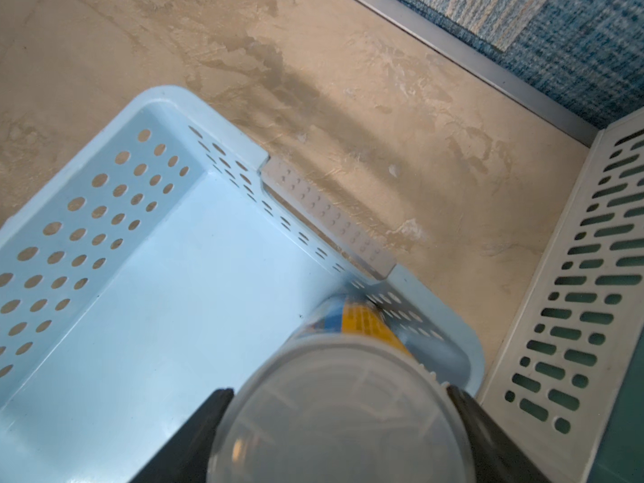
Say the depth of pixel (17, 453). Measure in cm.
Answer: ~20.8 centimeters.
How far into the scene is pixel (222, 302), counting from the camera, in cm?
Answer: ~22.4 centimeters.
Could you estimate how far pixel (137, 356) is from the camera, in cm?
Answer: ~21.8 centimeters.
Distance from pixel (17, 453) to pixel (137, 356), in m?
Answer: ~0.087 meters.
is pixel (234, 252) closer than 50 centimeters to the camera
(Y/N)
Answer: Y.
